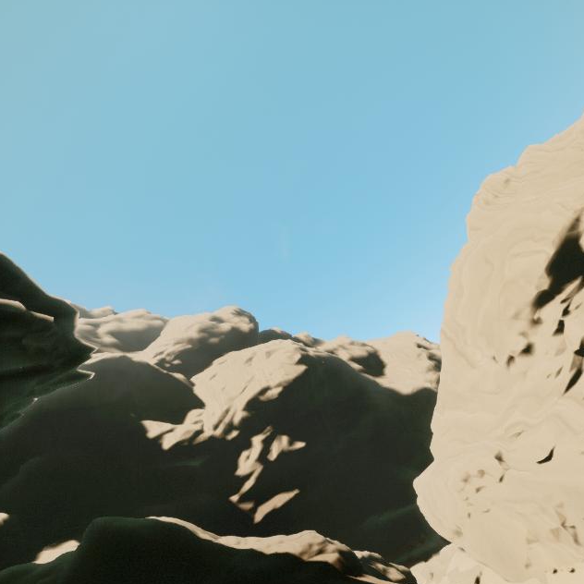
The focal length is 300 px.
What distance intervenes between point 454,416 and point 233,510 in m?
29.8

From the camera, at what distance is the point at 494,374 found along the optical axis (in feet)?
80.4

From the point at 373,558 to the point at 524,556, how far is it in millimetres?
9015

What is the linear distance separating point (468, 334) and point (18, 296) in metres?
30.7

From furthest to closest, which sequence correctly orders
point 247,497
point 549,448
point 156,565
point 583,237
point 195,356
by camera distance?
point 195,356 → point 247,497 → point 583,237 → point 549,448 → point 156,565

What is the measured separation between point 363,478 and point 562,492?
35.4 meters

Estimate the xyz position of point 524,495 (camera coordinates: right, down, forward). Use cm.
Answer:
(1431, 1258, 1810)

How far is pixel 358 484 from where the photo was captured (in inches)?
1782

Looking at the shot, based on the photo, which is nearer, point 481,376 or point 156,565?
point 156,565

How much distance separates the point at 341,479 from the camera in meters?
45.4

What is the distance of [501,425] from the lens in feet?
72.9

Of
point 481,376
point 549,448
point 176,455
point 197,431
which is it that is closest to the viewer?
point 549,448

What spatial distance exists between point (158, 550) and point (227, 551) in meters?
2.66

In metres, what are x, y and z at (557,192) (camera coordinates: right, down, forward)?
(21.09, -7.84, 23.44)

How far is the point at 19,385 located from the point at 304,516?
43.9 m

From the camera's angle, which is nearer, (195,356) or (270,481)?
(270,481)

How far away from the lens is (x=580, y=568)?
15.1 metres

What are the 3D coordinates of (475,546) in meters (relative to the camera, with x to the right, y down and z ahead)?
(12.23, 17.01, 19.60)

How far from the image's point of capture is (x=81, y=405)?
49.8 meters

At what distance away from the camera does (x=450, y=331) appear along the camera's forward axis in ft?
94.5

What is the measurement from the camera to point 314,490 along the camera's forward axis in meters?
43.6

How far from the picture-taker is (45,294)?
1115 centimetres
